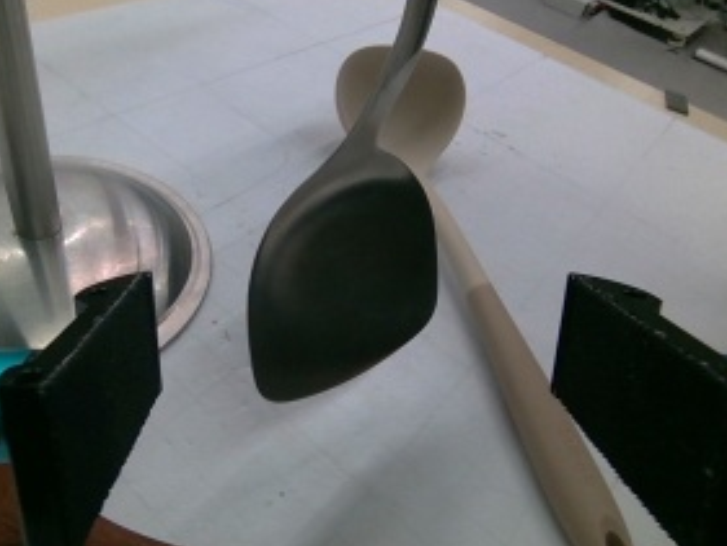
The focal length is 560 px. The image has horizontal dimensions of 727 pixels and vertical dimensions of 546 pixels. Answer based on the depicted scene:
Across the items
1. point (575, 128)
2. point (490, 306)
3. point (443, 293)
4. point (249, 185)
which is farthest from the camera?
point (575, 128)

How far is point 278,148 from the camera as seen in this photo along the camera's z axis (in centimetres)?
34.2

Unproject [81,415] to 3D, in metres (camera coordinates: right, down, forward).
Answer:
(-0.037, 0.019, 0.069)

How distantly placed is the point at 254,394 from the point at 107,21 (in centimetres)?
33.2

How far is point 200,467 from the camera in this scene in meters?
0.194

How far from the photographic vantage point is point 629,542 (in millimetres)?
206

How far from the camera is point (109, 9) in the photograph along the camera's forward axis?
417 millimetres

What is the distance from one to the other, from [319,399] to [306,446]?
0.86 inches

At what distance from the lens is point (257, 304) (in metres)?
0.154

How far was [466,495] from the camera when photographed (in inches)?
8.48

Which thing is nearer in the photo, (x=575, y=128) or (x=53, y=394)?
(x=53, y=394)

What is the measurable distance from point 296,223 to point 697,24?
3.292 m

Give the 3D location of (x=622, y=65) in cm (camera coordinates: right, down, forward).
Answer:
(102.5, -82.7, 236.9)

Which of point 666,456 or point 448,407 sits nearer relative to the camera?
point 666,456

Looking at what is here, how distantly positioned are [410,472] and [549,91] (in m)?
0.387

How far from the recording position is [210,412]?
0.210 meters

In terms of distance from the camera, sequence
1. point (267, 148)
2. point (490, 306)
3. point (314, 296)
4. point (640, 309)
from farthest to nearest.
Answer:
point (267, 148)
point (490, 306)
point (314, 296)
point (640, 309)

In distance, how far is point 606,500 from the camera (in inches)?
8.37

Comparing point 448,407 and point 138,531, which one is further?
point 448,407

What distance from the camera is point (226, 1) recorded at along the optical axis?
0.473 m

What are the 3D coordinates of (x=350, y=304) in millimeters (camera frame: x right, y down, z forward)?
(-4, 9, 164)

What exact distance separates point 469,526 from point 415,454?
0.104 ft

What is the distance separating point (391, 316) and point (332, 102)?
0.863ft
